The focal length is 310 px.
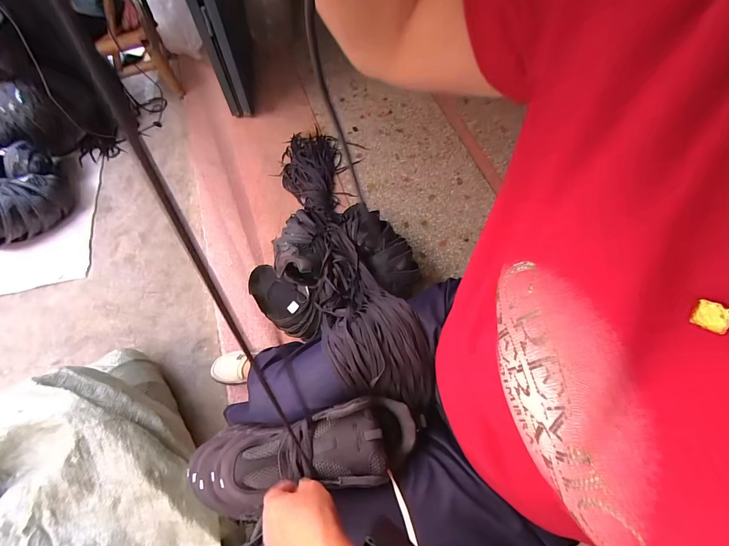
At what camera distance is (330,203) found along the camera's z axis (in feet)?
3.701

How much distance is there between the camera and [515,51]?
0.617 feet

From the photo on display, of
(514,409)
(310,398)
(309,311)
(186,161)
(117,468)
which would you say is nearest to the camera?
(514,409)

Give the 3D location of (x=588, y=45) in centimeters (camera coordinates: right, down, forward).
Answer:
(11.5, -11.7, 16.2)

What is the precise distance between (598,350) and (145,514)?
75.5 cm

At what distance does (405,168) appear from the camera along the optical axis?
1247mm

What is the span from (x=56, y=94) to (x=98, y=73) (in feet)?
0.693

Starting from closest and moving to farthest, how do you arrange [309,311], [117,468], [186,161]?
[117,468], [309,311], [186,161]

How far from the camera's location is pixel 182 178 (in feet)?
3.938

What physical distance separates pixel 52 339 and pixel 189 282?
40.3cm

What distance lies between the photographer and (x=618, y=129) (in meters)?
0.154

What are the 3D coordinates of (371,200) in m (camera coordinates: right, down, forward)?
(0.025, -0.273, 1.177)

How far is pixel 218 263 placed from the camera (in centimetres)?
102.0

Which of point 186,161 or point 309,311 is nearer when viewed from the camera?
point 309,311

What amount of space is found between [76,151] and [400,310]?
1.492 meters

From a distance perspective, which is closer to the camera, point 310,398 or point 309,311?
point 310,398

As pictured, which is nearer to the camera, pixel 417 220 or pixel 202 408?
pixel 202 408

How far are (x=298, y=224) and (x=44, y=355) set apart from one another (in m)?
0.855

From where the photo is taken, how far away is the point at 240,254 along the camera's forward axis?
3.432 ft

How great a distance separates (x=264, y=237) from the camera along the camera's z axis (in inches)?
42.69

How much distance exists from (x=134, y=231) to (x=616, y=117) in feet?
4.367

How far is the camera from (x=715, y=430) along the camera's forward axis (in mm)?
128

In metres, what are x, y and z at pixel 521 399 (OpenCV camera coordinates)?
(0.109, 0.088, 0.217)
